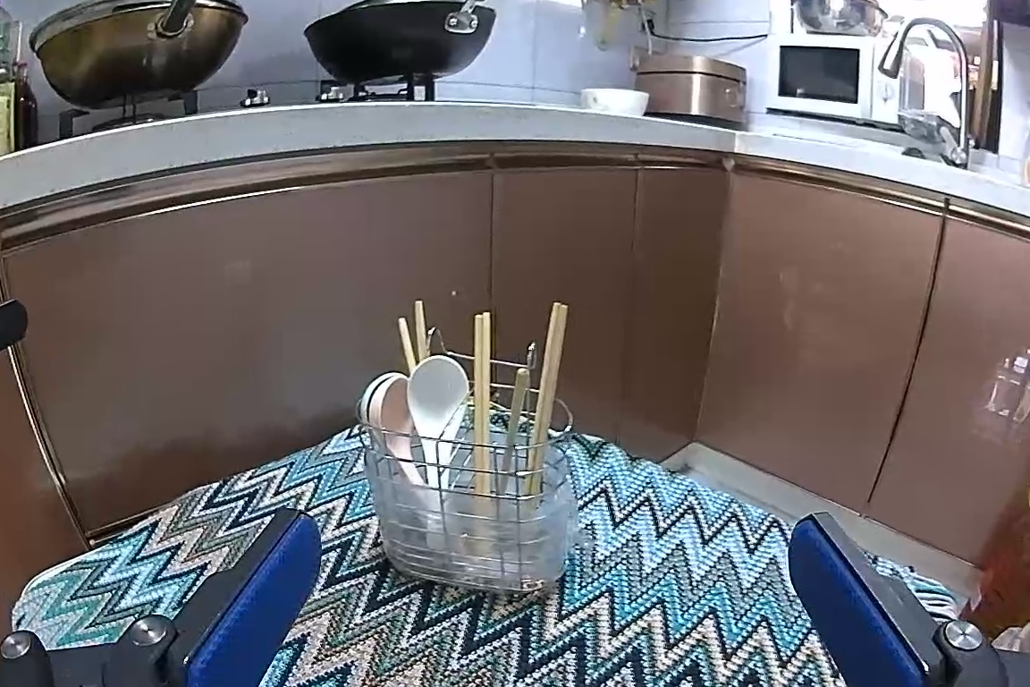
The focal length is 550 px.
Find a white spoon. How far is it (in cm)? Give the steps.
Pixel: (441, 381)
Edges: (433, 486), (440, 355)
Size in the image = sqrt((440 - 433)^2 + (486 - 355)^2) = 131 px
Actual size ≈ 8.9 cm
Depth = focal length * actual size / size in the image = 550 * 8.9 / 131 = 37.4 cm
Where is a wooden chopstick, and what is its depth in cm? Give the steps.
Pixel: (560, 309)
Edges: (531, 494), (560, 303)
Size in the image = sqrt((560 - 531)^2 + (494 - 303)^2) = 193 px
Actual size ≈ 12.7 cm
Depth = focal length * actual size / size in the image = 550 * 12.7 / 193 = 36.2 cm
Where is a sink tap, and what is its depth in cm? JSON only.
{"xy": [888, 66], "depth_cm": 93.9}
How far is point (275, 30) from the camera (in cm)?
84.5
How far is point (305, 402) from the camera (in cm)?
56.5
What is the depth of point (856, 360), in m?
0.955
